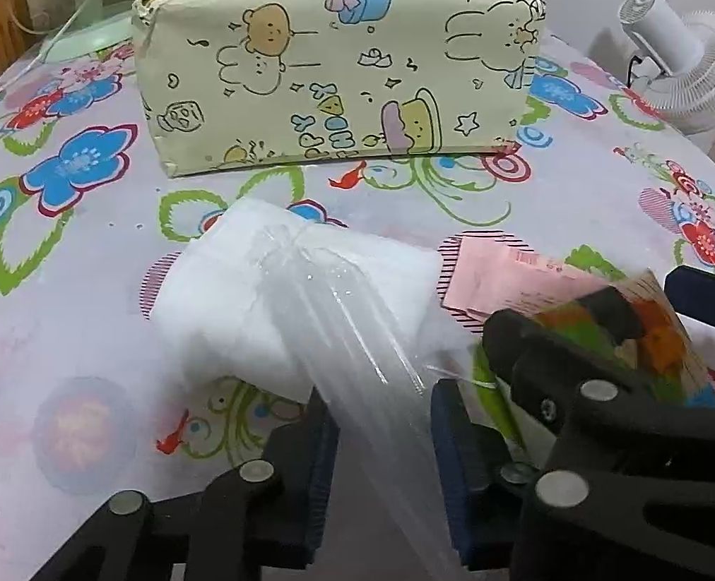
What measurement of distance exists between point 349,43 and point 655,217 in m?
0.199

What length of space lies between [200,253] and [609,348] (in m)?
0.140

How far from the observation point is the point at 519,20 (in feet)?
0.545

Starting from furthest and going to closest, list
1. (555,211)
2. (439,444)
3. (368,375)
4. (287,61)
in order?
1. (555,211)
2. (287,61)
3. (368,375)
4. (439,444)

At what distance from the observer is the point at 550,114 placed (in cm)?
28.1

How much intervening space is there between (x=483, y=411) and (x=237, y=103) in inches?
6.56

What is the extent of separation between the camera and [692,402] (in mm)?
109

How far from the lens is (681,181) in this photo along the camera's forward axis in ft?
0.802

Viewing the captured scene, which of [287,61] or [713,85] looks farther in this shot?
[713,85]

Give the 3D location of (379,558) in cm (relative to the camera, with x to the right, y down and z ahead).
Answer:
(0.6, 7.9, 11.1)

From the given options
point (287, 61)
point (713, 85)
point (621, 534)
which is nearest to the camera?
point (621, 534)

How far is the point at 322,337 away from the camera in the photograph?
0.122m

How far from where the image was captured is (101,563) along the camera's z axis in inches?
2.19

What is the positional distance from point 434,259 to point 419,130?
0.302 ft

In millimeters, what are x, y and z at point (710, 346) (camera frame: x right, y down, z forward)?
(170, 29, 158)

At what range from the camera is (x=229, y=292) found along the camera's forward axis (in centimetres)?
13.2

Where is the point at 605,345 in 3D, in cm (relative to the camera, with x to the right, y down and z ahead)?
(7.9, 1.8, 12.1)

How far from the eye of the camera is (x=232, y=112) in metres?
0.185

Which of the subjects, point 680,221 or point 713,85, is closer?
point 680,221

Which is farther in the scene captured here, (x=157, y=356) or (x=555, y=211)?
(x=555, y=211)

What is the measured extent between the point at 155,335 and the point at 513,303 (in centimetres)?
14.0

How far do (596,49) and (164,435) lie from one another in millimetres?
954

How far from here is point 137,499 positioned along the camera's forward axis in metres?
0.069
